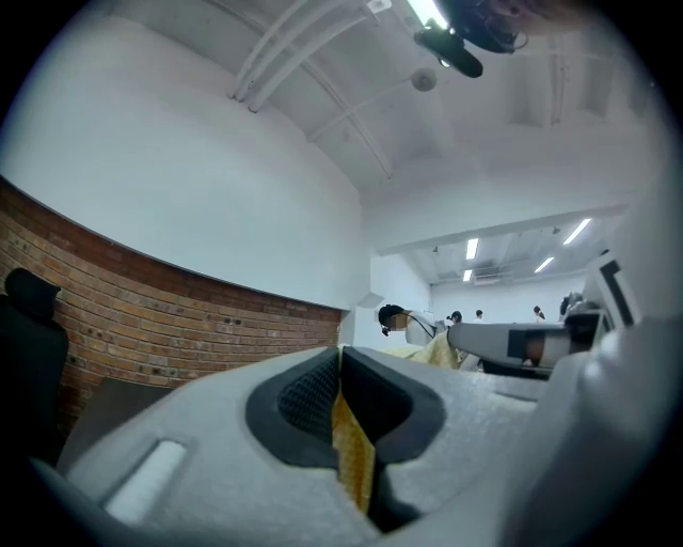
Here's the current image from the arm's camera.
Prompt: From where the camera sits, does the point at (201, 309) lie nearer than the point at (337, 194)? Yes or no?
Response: Yes.

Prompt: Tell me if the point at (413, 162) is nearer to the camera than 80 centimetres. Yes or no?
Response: No.

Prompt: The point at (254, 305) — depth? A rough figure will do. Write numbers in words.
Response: One hundred three centimetres.

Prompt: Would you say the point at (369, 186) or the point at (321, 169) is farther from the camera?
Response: The point at (369, 186).

